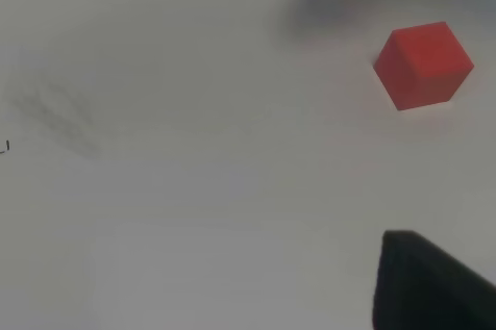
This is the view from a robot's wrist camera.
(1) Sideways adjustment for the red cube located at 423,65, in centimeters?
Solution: Close to 16.2 centimeters right.
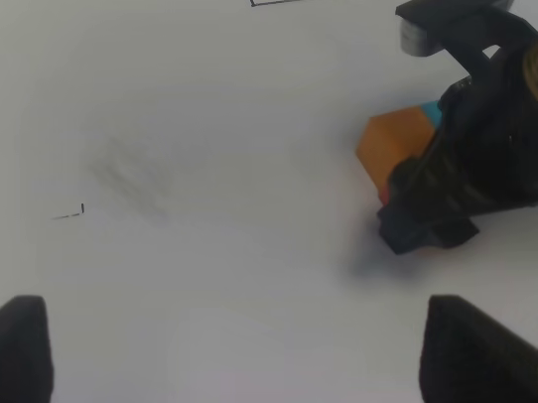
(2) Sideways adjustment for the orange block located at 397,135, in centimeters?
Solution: Close to 10.8 centimeters right.
